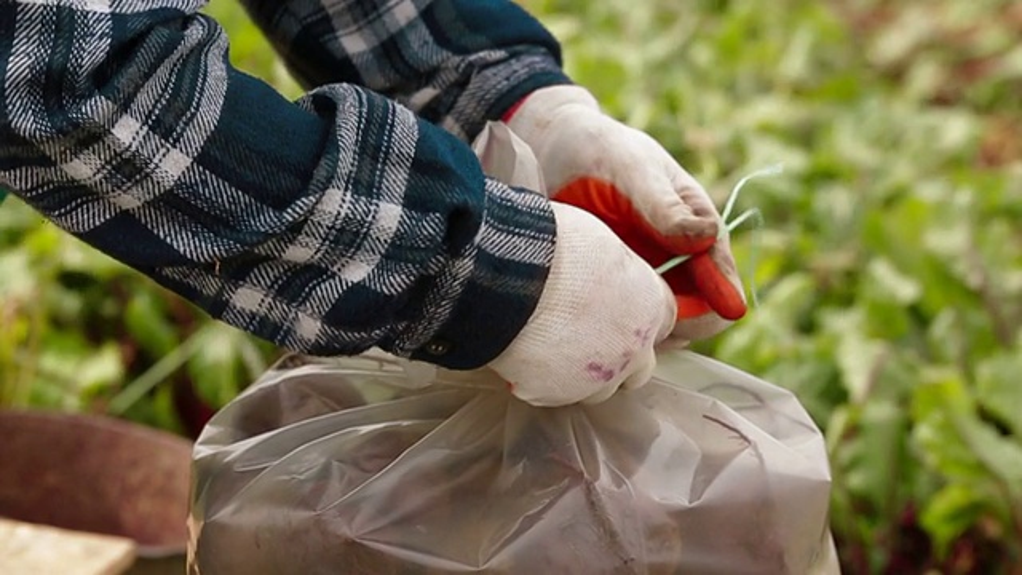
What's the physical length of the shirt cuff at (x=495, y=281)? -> Maybe 0.10 metres.
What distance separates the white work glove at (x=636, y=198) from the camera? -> Roughly 1.32 metres.
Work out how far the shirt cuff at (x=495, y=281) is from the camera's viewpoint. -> It's roughly 1.21 metres from the lens.
